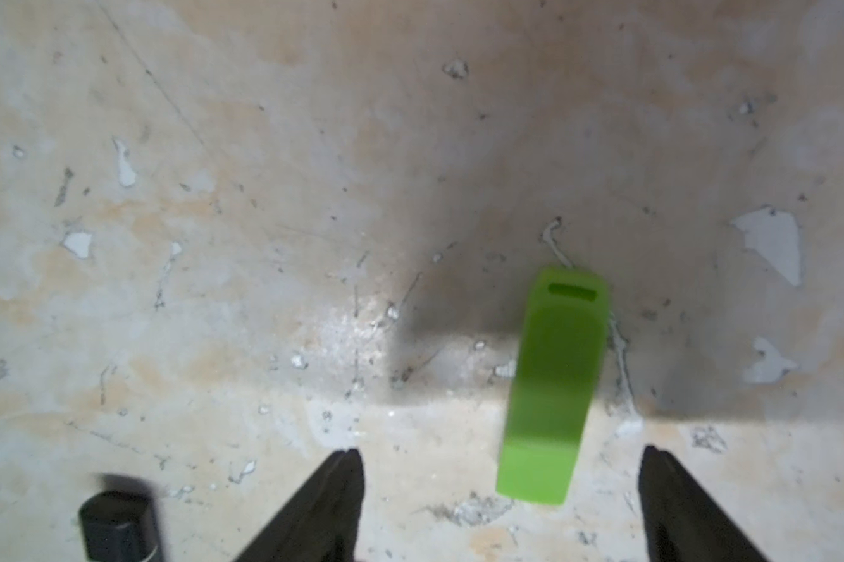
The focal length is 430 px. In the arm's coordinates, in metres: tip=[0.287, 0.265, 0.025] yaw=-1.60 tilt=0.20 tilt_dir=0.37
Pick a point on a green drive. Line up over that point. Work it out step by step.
Green drive: pixel (554, 381)
Where the gripper would land: (487, 425)
Gap right in the image ≈ 0.015 m
Gap up in the image ≈ 0.020 m
Image right, in the arm's axes = (cos(yaw), sin(yaw)) = (cos(-1.60), sin(-1.60)) = (-0.029, -1.000)
Image up, in the arm's axes = (-sin(yaw), cos(yaw)) = (1.000, -0.029)
Move = gap right * image right + gap up * image up = 0.015 * (-0.029, -1.000) + 0.020 * (1.000, -0.029) = (0.020, -0.016) m
Target = tip + move = (0.287, 0.265) + (0.020, -0.016) = (0.307, 0.249) m
Distance to move = sqrt(0.020^2 + (-0.016)^2) = 0.026 m
Lined up to begin with (within 0.02 m)? 0.026 >= 0.02, so no
